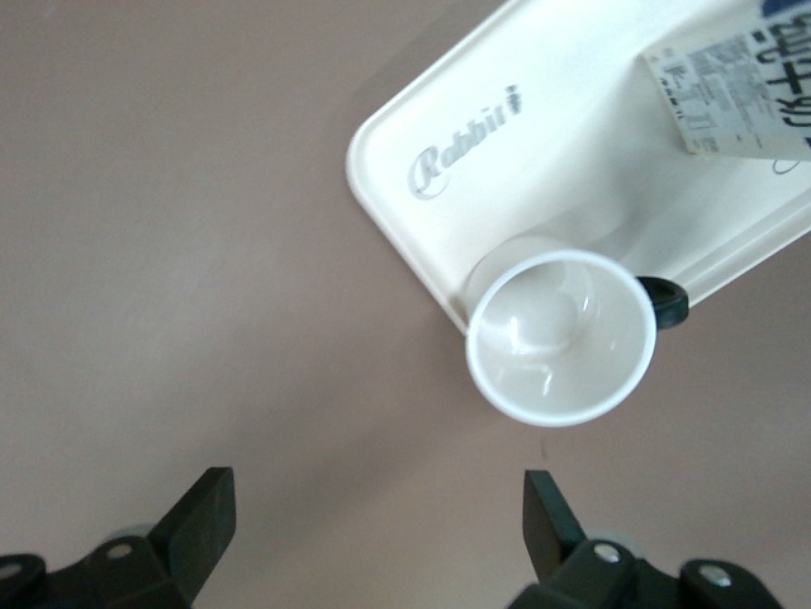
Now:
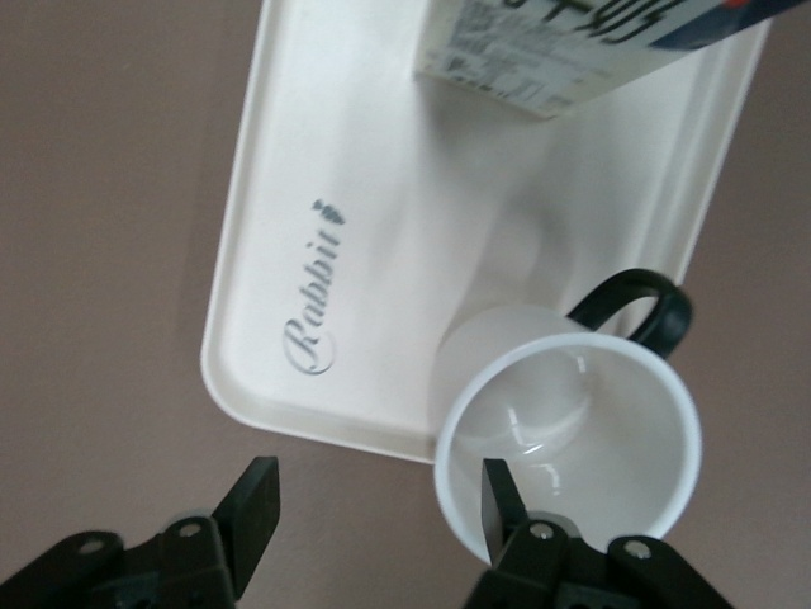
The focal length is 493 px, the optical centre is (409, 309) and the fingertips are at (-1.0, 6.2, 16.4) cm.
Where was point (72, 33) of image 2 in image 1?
out of view
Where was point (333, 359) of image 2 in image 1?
[437, 195]
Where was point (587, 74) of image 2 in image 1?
[749, 136]
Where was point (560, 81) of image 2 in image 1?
[727, 130]
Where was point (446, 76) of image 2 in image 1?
[657, 74]
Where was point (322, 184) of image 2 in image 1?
[526, 77]
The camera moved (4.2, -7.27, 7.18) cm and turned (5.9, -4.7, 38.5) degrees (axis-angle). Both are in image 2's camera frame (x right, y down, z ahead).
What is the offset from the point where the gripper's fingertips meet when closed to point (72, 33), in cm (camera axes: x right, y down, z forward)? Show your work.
In image 1: out of view, so can't triangulate
Depth ≈ 22.3 cm
Right of the camera ≈ -15.4 cm
Down from the camera ≈ -12.6 cm
From the fingertips = (right, down, depth) − fingertips = (-15.4, -12.6, 22.3) − (-1.0, 6.2, 16.4) = (-14.4, -18.8, 5.9) cm
Between the fingers? no
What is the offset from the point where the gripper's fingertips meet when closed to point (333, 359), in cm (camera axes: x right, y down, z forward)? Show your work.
In image 1: (437, 195)
Lens distortion: small
Corrected for the turn = (437, 195) rotated by (-5.9, 4.7, -38.5) degrees = (414, 238)
Disparity in y = 238 − 359 = -121 px
Pixels from centre = 238 − 309 = -71 px
Depth = (focal length × move down − pixels from centre × move ahead) / disparity = (493 × (-7.27) − (-71) × 7.18) / (-121) = (-3584.11 − (-509.78)) / (-121) = -3074.33 / (-121) = 25.4 cm
Right of the camera = (x − centre x) × depth / focal length = (333 − 409) × 25.4 / 493 = -3.9 cm
Down from the camera = (y − centre y) × depth / focal length = (359 − 309) × 25.4 / 493 = 2.6 cm
From the fingertips = (right, down, depth) − fingertips = (-3.9, 2.6, 25.4) − (-1.0, 6.2, 16.4) = (-2.9, -3.6, 9.0) cm
Between the fingers? no
